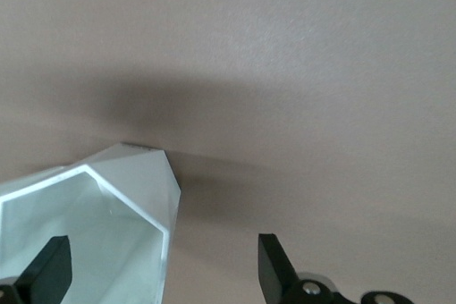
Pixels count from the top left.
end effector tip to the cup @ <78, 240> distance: 6.0 cm
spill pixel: can't see any spill
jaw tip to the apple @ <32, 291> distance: can't see any apple
